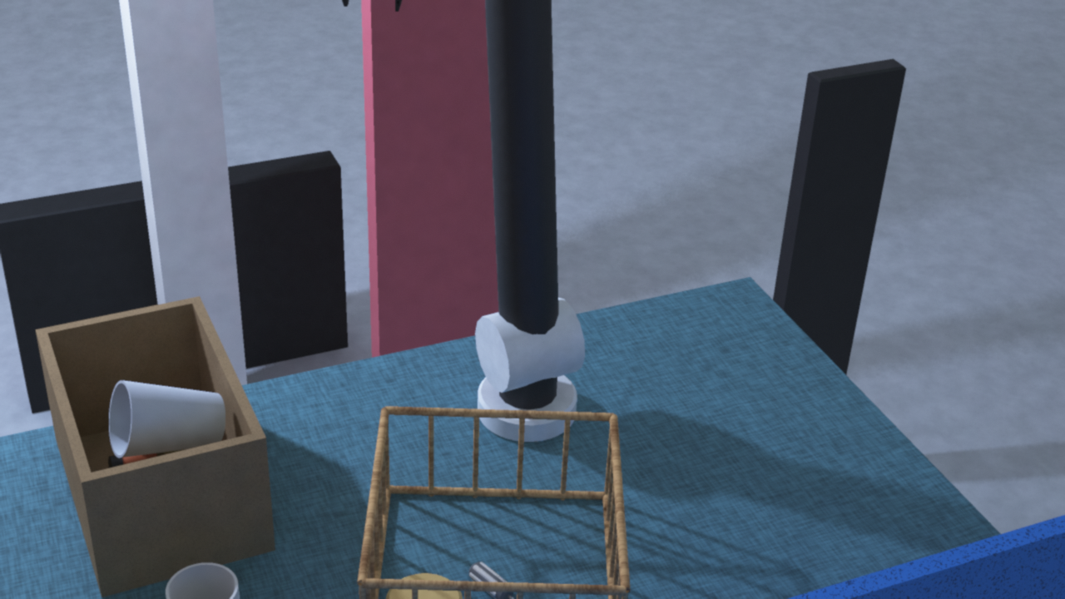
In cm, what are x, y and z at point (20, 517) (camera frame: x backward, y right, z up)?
(-175.6, -60.9, -25.9)

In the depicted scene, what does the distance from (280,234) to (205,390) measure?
138.7 cm

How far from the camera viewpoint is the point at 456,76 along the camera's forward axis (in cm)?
272.9

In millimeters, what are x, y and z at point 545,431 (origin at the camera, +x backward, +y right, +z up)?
(-1897, 17, -170)

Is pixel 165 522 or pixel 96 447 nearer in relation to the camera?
pixel 165 522

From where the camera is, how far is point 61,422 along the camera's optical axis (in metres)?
1.679

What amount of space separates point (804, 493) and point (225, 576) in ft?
2.362

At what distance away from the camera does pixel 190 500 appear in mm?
1632

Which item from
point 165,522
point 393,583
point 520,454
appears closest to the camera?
point 393,583

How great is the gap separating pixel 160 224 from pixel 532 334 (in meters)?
1.287

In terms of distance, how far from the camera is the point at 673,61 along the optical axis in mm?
4881

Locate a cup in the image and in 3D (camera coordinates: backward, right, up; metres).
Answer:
(162,418), at (-1.651, -0.414, -0.134)

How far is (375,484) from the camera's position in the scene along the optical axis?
1.625m

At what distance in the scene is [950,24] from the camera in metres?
5.222

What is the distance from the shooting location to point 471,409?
1.741m

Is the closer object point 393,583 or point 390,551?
point 393,583

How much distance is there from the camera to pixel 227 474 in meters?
1.635

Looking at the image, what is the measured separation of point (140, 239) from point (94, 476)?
5.302 feet
